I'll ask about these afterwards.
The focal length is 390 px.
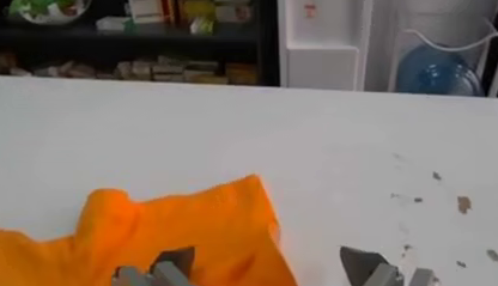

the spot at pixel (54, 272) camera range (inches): 9.7
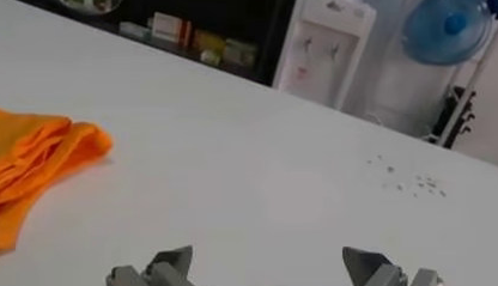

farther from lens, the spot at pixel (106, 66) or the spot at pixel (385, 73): spot at pixel (385, 73)
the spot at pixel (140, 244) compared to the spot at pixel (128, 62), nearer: spot at pixel (140, 244)
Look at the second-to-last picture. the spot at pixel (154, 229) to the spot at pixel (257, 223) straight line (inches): 2.8
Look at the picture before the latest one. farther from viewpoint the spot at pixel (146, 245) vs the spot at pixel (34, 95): spot at pixel (34, 95)
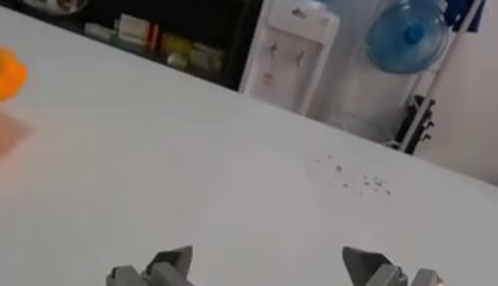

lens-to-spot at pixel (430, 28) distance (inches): 54.2
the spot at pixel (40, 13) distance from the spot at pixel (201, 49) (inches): 29.6
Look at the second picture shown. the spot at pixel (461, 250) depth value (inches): 15.5
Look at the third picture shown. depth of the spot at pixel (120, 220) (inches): 12.6
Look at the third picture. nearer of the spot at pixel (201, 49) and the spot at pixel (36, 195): spot at pixel (36, 195)
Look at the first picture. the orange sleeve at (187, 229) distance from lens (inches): 10.5
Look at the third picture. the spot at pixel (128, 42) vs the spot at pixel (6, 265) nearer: spot at pixel (6, 265)
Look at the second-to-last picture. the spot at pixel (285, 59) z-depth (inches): 62.3
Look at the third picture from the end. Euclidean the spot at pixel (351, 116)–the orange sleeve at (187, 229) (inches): 7.4
